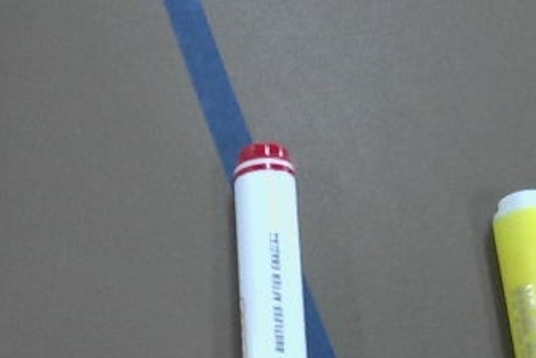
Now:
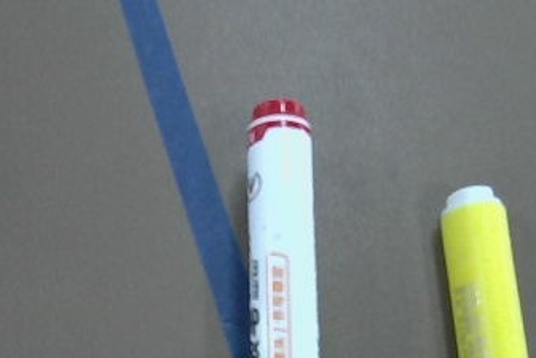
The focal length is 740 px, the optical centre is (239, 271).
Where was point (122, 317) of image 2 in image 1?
[186, 324]
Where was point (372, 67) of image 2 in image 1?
[418, 72]
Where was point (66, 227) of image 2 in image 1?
[127, 238]
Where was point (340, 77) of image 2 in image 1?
[387, 82]
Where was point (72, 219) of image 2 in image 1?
[133, 230]
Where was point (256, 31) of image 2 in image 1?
[302, 37]
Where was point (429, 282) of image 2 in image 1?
[482, 282]
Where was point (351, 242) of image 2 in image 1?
[405, 245]
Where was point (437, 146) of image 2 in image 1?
[485, 148]
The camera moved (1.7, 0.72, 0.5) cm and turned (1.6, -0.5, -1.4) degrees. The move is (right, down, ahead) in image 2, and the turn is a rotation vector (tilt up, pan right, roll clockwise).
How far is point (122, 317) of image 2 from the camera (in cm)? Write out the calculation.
In image 1: (186, 324)
Lens distortion: small
With the camera's turn undone = (186, 324) rotated by (-1.6, 0.5, 1.4) degrees = (191, 344)
Disparity in x = 191 - 122 = 69 px
Pixels from centre = 191 - 239 = -48 px
Depth = (focal length * move right - pixels from centre * move ahead) / disparity = (740 * 1.7 - (-48) * 0.5) / 69 = (1258 - (-24)) / 69 = 1282 / 69 = 18.6 cm
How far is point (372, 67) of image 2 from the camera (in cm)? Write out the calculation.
In image 1: (418, 72)
Lens distortion: small
With the camera's turn undone = (418, 72) rotated by (-1.6, 0.5, 1.4) degrees = (428, 98)
Disparity in x = 428 - 372 = 56 px
Pixels from centre = 428 - 239 = 189 px
Depth = (focal length * move right - pixels from centre * move ahead) / disparity = (740 * 1.7 - 189 * 0.5) / 56 = (1258 - 94.5) / 56 = 1163.5 / 56 = 20.8 cm
